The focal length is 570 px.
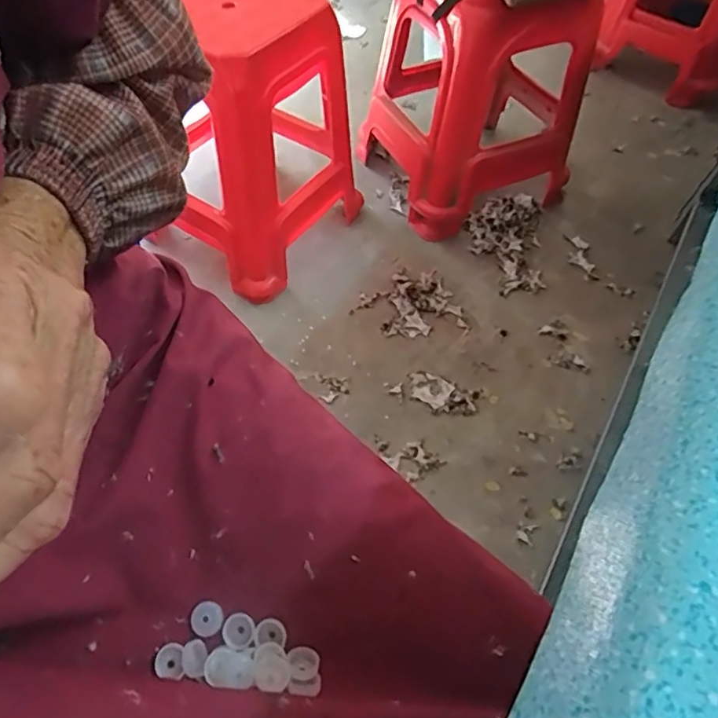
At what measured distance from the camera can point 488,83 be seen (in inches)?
42.43

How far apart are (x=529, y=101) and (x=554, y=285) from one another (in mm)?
490

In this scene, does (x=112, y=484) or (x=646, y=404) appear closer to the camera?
(x=646, y=404)

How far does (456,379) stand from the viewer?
43.45 inches

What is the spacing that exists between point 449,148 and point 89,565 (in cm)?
106.9

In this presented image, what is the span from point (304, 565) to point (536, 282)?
1.05 meters

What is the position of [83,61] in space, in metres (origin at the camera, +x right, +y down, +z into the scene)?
(-0.132, -0.143, 0.250)

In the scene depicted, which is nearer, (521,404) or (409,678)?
(409,678)

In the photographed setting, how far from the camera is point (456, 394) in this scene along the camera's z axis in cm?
108.3

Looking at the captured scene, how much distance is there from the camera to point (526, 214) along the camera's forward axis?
1337 millimetres

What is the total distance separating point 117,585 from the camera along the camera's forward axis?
0.31m

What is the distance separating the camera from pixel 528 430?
1.06 m

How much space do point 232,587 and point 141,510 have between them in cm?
6.5

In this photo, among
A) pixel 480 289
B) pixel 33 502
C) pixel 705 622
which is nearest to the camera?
pixel 33 502

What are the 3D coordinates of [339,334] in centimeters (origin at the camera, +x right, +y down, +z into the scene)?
(-4.2, -5.3, 114.1)

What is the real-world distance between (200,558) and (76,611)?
66 mm

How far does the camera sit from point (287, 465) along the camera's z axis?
322mm

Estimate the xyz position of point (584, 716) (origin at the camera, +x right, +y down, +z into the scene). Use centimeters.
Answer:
(5.3, 8.5, 15.4)

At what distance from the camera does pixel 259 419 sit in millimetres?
335

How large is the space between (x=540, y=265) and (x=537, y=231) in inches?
4.40

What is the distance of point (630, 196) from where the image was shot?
4.582 ft

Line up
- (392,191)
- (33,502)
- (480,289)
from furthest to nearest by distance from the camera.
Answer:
(392,191), (480,289), (33,502)

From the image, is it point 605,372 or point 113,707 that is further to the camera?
point 605,372
